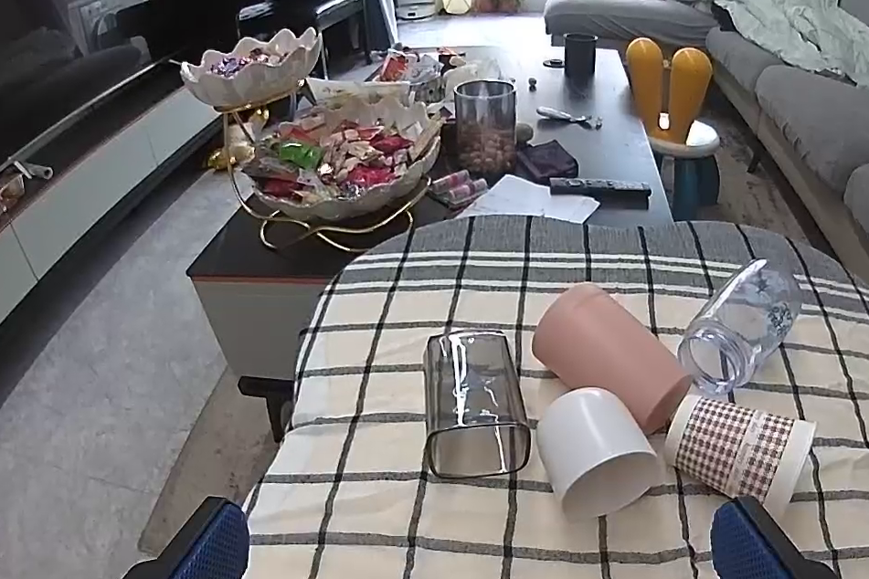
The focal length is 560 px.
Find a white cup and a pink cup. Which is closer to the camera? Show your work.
White cup: pixel (600, 462), depth ~ 30.6 cm
Pink cup: pixel (589, 338), depth ~ 38.7 cm
Depths: 30.6 < 38.7
Answer: white cup
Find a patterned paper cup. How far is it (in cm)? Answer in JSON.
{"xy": [737, 449], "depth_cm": 31.6}
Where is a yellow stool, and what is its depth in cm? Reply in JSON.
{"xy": [686, 141], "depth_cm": 133.3}
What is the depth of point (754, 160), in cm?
172.9
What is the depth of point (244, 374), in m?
0.867
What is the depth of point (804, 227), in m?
1.454
